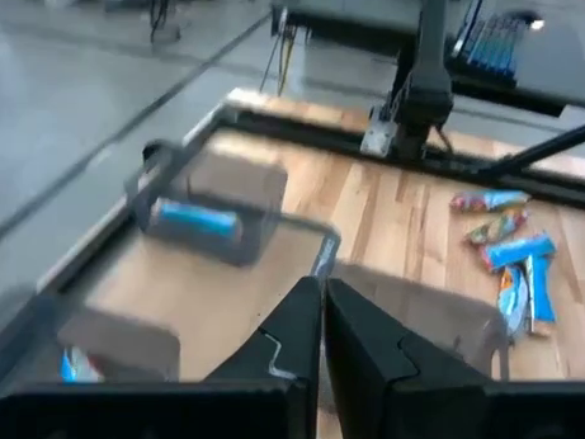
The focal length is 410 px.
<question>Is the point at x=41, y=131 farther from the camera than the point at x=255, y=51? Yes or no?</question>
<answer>No.</answer>
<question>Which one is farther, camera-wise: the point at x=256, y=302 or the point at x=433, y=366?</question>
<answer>The point at x=256, y=302.</answer>
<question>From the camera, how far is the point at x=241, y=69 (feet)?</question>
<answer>Approx. 10.4 feet.</answer>
